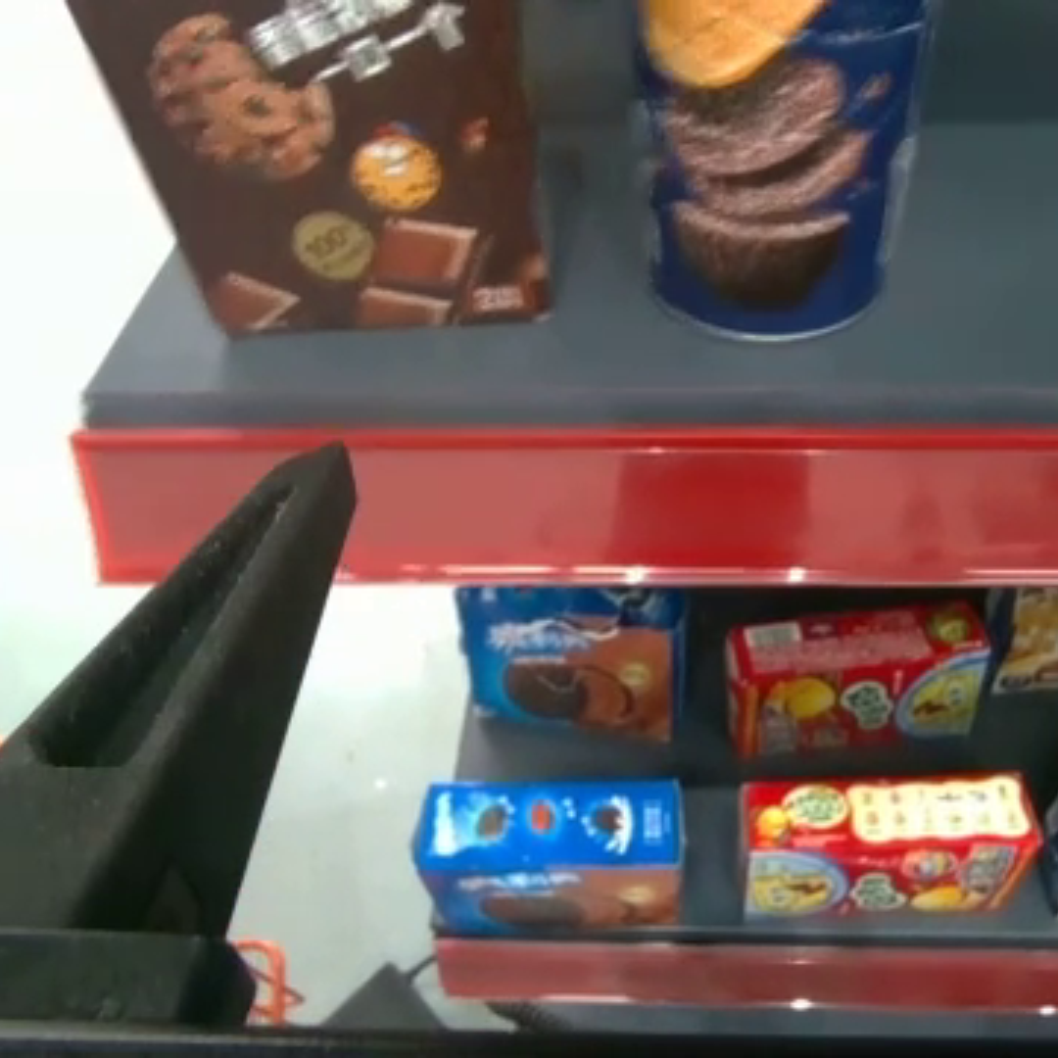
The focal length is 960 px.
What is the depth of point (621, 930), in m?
0.500
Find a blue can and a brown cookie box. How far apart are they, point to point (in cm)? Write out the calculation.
Blue can: at (774, 177), depth ≈ 20.2 cm
Brown cookie box: at (327, 148), depth ≈ 20.2 cm
Offset in the image plane ≈ 9.4 cm
Depth offset = 20.2 - 20.2 = 0.0 cm
Distance = √(offset in the image plane² + depth offset²) = √(9.4² + 0.0²) = 9.4 cm
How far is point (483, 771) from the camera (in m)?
0.564
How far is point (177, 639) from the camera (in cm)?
9.4
